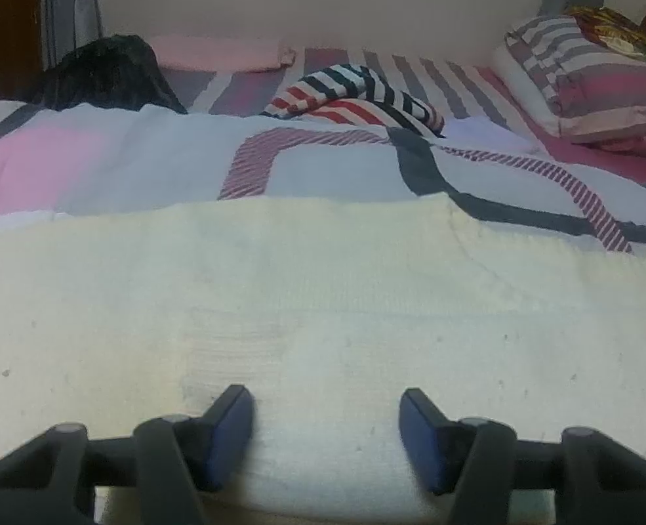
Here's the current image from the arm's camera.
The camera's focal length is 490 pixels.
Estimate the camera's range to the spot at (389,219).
25 cm
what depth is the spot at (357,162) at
31 cm
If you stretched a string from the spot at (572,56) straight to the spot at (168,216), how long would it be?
136 cm
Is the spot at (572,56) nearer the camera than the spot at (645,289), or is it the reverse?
the spot at (645,289)
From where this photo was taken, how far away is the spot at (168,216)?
24 cm
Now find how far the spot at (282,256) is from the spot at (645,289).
20 cm
